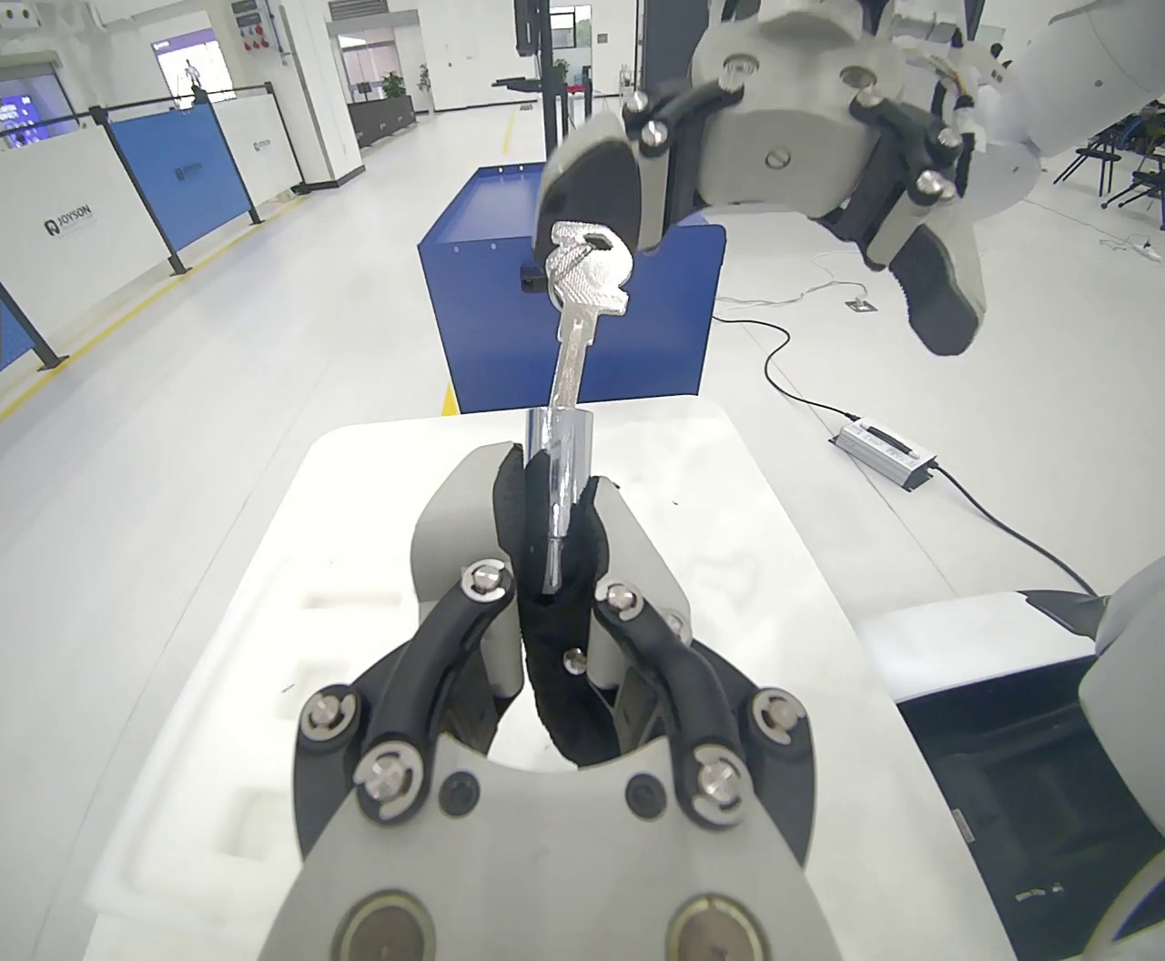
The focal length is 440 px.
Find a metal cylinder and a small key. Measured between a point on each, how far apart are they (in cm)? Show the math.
Metal cylinder: at (560, 431), depth ≈ 11.4 cm
Small key: at (588, 268), depth ≈ 13.0 cm
Difference across the image ≈ 5.2 cm
Depth difference = 13.0 - 11.4 = 1.6 cm
Total distance = √(difference across the image² + depth difference²) = √(5.2² + 1.6²) = 5.4 cm
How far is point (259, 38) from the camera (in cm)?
402.0
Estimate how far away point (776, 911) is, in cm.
4.8
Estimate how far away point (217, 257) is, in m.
3.548
